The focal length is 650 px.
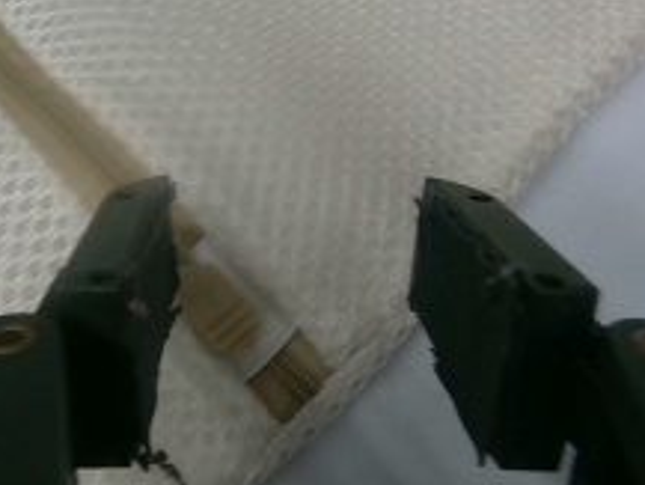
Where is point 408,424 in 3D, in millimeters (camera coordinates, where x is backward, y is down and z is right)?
(-130, 35, 16)

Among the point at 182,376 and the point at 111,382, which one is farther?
the point at 182,376

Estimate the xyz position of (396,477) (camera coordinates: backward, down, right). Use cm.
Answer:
(-12.7, 4.4, 1.3)

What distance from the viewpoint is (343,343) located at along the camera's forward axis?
112 mm

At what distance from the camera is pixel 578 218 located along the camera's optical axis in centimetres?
14.6

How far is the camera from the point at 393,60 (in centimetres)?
14.9

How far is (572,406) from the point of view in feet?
0.255

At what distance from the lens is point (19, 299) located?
108 millimetres

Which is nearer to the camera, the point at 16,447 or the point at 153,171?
the point at 16,447

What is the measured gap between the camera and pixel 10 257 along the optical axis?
11.0 centimetres

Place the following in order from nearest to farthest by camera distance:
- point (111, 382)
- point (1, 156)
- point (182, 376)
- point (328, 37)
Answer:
point (111, 382)
point (182, 376)
point (1, 156)
point (328, 37)

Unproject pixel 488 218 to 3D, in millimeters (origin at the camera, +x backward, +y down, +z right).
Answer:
(-88, -3, 21)

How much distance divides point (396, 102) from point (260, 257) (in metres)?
0.054

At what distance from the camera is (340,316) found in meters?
0.115

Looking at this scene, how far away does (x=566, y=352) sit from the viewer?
2.97 inches

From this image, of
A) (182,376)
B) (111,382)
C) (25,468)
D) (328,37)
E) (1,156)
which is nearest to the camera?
(25,468)

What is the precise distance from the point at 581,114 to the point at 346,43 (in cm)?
5.4

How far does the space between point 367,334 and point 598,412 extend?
46 mm

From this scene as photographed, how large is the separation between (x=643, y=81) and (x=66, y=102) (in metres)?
0.130

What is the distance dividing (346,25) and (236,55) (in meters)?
0.028

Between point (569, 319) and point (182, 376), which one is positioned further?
point (182, 376)

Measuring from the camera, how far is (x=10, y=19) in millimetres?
137
